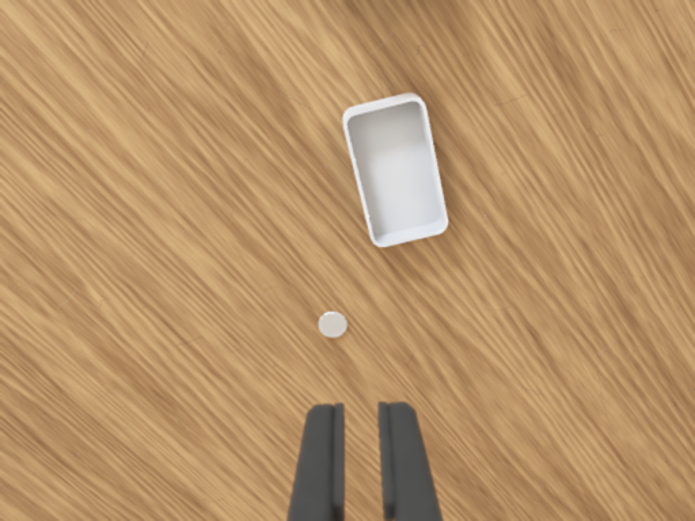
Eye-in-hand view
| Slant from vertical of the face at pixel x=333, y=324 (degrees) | 90 |
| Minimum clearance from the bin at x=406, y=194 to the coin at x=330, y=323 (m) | 0.06 |
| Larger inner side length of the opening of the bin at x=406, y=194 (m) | 0.08 |
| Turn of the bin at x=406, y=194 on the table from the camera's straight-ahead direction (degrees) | 10 |
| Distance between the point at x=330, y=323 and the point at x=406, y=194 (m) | 0.10 |
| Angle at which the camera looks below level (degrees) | 67 |
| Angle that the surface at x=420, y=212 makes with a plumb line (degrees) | 90 |
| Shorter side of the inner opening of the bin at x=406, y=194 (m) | 0.04 |
